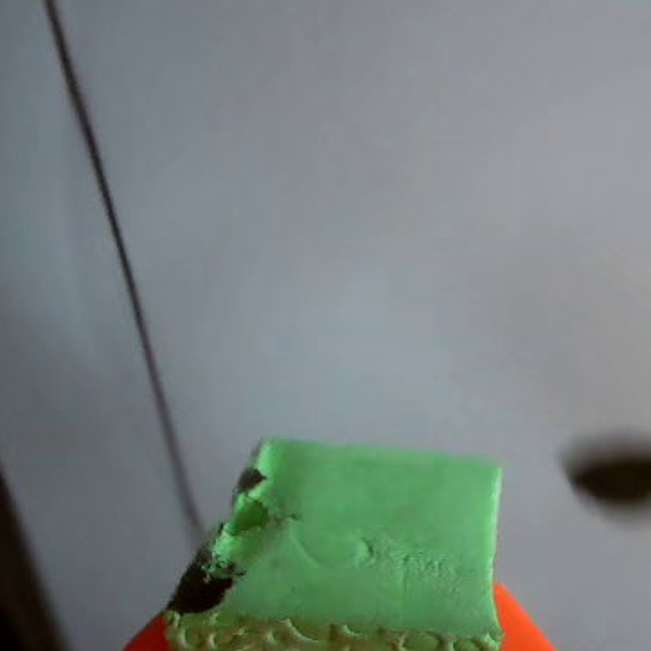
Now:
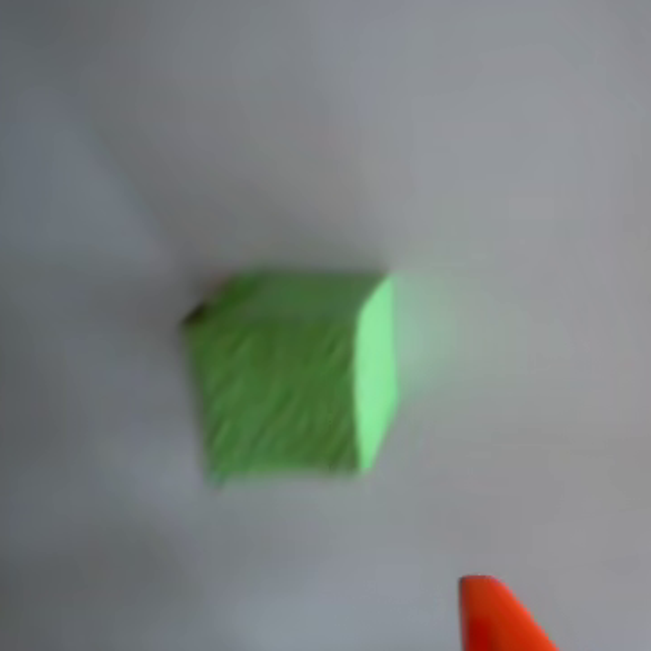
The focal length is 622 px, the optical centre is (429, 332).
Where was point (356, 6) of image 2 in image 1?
[577, 71]
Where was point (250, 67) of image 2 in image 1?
[472, 173]
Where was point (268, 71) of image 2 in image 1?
[492, 170]
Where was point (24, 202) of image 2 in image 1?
[265, 373]
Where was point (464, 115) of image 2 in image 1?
out of view
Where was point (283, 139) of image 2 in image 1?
[519, 235]
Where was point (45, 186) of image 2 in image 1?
[284, 352]
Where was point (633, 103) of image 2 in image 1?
out of view
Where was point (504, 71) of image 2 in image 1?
out of view
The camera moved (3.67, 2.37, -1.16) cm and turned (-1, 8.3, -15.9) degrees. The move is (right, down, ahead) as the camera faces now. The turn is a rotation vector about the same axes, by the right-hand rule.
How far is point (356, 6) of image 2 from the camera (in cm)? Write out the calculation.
In image 1: (577, 71)
Lens distortion: small
Corrected for the turn = (577, 71) rotated by (1, -8.3, 15.9) degrees = (551, 104)
Parallax in x = 551 − 356 = 195 px
Pixels from centre = 551 − 429 = 122 px
Depth = (focal length × move right − pixels from centre × move ahead) ÷ parallax = (622 × 3.67 − 122 × (-1.16)) ÷ 195 = (2282.74 − (-141.52)) ÷ 195 = 2424.26 ÷ 195 = 12.4 cm
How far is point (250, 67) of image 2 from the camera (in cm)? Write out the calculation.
In image 1: (472, 173)
Lens distortion: small
Corrected for the turn = (472, 173) rotated by (1, -8.3, 15.9) degrees = (426, 168)
Parallax in x = 426 − 250 = 176 px
Pixels from centre = 426 − 429 = -3 px
Depth = (focal length × move right − pixels from centre × move ahead) ÷ parallax = (622 × 3.67 − (-3) × (-1.16)) ÷ 176 = (2282.74 − 3.48) ÷ 176 = 2279.26 ÷ 176 = 13.0 cm
